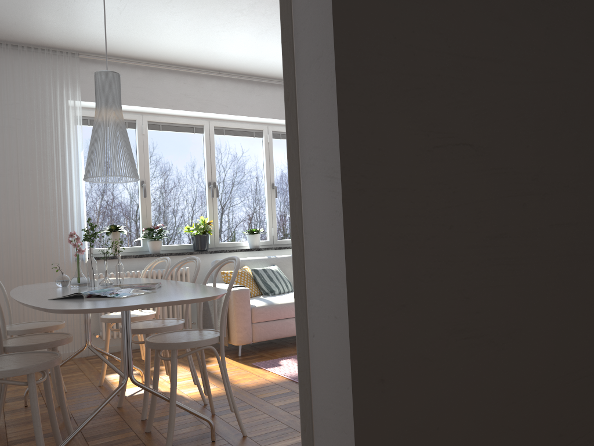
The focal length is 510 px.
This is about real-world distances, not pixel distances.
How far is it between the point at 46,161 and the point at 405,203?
4.73 m

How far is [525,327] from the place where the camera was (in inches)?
34.5

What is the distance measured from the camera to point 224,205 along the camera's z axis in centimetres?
598

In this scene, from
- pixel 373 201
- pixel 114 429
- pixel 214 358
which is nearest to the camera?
pixel 373 201

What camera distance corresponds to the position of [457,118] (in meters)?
0.81

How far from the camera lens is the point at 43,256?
467 centimetres

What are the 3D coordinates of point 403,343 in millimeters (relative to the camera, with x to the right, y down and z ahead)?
(152, 159, 733)

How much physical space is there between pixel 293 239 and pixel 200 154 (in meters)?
5.27

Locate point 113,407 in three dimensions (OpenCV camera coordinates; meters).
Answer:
(-1.15, 1.10, 3.23)

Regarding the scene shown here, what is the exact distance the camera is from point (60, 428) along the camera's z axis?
289 centimetres

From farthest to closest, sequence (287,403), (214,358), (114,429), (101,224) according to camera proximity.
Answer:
(101,224)
(214,358)
(287,403)
(114,429)

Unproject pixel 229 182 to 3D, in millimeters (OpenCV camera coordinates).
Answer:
(-791, -584, 6022)

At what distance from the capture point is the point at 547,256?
92 cm

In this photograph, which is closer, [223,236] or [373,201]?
[373,201]

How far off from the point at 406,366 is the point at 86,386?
3.62 metres

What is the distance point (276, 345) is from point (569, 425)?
413cm

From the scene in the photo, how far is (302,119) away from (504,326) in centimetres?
47

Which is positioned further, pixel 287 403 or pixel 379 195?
pixel 287 403

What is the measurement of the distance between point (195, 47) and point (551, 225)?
4.64m

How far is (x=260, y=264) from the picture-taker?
549 cm

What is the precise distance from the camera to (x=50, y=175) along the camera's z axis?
473 cm

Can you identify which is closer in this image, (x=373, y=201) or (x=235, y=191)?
(x=373, y=201)

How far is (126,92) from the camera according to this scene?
5201 mm
